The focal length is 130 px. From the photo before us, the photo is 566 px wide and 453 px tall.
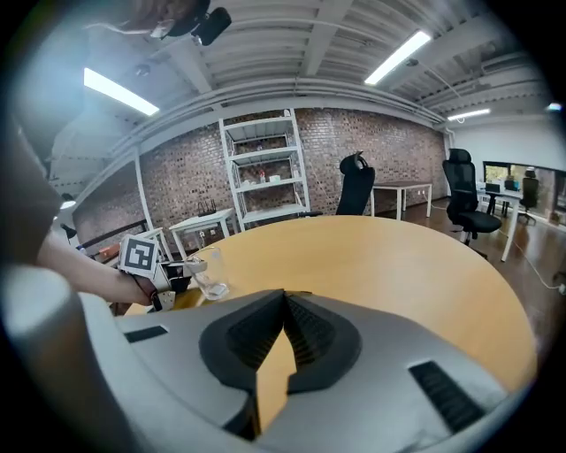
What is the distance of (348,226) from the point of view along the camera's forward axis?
1.745 ft

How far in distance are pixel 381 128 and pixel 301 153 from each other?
7.661 ft

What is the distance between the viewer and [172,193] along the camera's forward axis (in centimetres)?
214.0

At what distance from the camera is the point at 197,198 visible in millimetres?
2228

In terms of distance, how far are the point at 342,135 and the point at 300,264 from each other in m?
2.77

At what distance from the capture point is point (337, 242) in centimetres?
42.3

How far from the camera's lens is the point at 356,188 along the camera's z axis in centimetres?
86.4

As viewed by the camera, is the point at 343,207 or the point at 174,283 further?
the point at 343,207

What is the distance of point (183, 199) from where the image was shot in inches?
86.55

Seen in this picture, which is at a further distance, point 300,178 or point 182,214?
point 182,214

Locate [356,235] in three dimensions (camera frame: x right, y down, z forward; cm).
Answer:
(26.0, 4.2, 43.9)

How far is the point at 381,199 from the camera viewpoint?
2.62m

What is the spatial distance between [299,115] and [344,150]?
41.92 inches

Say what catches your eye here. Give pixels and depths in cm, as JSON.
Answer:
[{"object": "cup", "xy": [210, 274], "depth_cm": 25.0}]

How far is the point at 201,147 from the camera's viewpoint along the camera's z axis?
6.526 feet

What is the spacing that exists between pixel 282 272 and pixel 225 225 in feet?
4.68

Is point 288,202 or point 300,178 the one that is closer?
point 300,178

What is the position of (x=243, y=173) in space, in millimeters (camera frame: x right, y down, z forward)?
(-692, -865, 2178)
